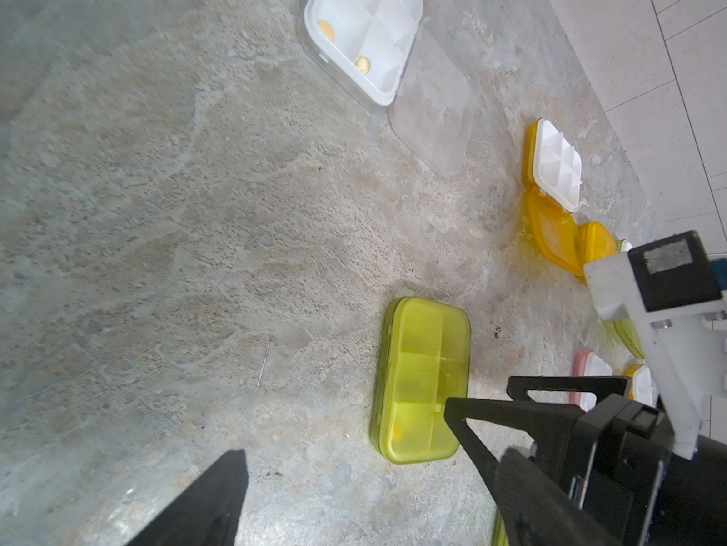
**Question:** If I'm looking through this camera, how far away is the spot at (63,148)?
**Answer:** 12.0 cm

**Question:** Tell me how far into the scene the spot at (444,123) sits, measured from the camera.
**Answer:** 24.3 cm

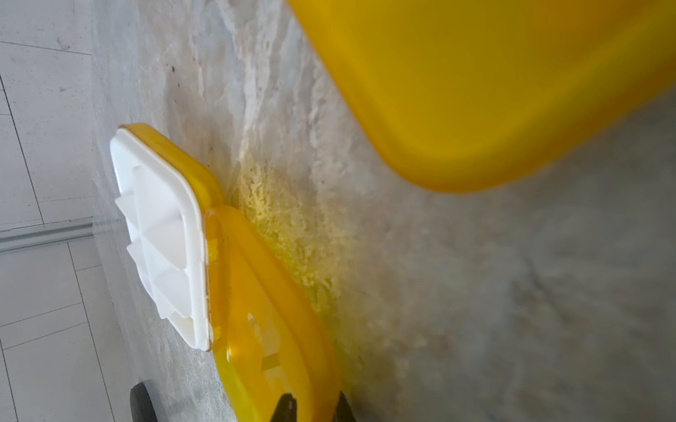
**Question:** If I'm looking through this camera, how far away is the spot at (148,9)?
**Answer:** 16.5 cm

**Question:** Tell me how far into the scene the spot at (86,164) sits, measured from the camera.
**Answer:** 43.8 cm

